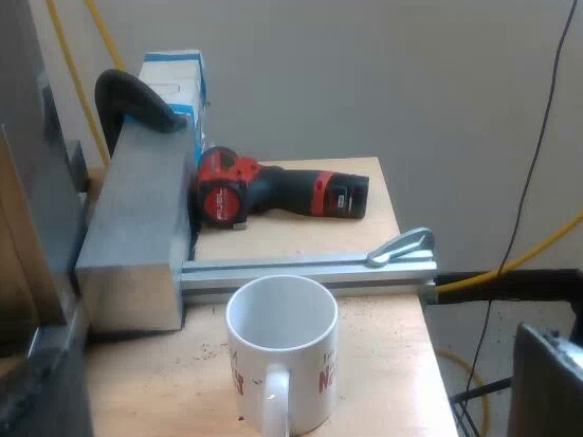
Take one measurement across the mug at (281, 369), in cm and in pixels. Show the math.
Physical span ~ 7.7 cm
Endpoints: (231, 369), (335, 369)
Span in pixels = 335 - 231 = 104 px
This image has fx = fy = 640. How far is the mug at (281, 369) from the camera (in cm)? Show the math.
Depth = focal length * physical span / span in pixels = 640 * 7.7 / 104 = 47.4 cm
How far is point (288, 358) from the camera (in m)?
0.43
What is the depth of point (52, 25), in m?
1.25
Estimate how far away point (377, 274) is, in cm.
60.1
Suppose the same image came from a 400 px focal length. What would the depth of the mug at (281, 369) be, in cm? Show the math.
Depth = focal length * physical span / span in pixels = 400 * 7.7 / 104 = 29.6 cm
